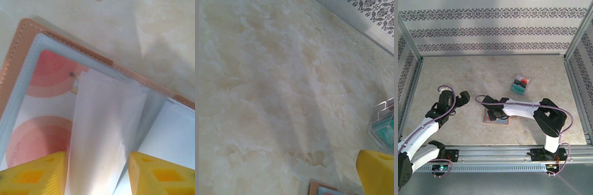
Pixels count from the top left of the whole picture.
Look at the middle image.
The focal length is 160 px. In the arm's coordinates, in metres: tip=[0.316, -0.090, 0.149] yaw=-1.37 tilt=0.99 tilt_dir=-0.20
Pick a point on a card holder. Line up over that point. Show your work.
Card holder: at (323, 189)
Spot straight below the gripper: (221, 163)
Gap right in the image: about 0.161 m
Gap up in the image: about -0.034 m
Image right, in the arm's axes = (cos(yaw), sin(yaw)) = (cos(-1.37), sin(-1.37)) = (0.199, -0.980)
Image up, in the arm's axes = (-sin(yaw), cos(yaw)) = (0.980, 0.199)
Move = gap right * image right + gap up * image up = 0.161 * (0.199, -0.980) + (-0.034) * (0.980, 0.199) = (-0.001, -0.165) m
New position = tip + move = (0.316, -0.090) + (-0.001, -0.165) = (0.315, -0.255) m
Length of the move = sqrt((-0.001)^2 + (-0.165)^2) = 0.165 m
Lined up before moving (within 0.02 m)? 0.165 >= 0.02, so no
